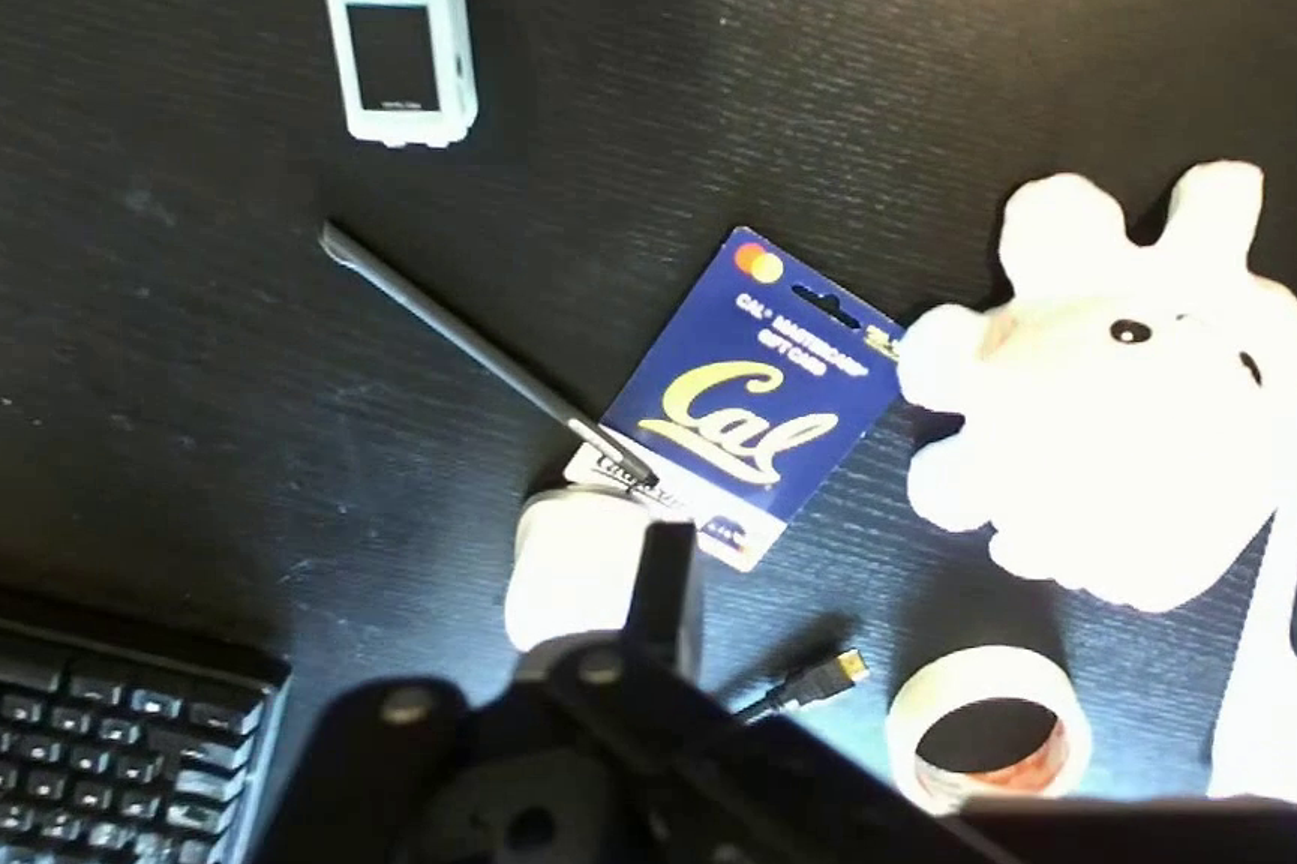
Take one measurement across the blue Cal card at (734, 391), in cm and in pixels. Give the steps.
Physical span ≈ 9.1 cm
Endpoints: (658, 337), (837, 463)
Apparent span = √((837 − 658)² + (463 − 337)²) = 219 px
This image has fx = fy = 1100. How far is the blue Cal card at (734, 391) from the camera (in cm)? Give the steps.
Depth = focal length × physical span ÷ apparent span = 1100 × 9.1 ÷ 219 = 45.7 cm
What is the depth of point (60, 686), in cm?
46.2
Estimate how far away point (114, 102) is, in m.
0.372
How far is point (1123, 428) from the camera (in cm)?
36.1
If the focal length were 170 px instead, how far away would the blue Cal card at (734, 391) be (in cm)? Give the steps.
Depth = focal length × physical span ÷ apparent span = 170 × 9.1 ÷ 219 = 7.1 cm
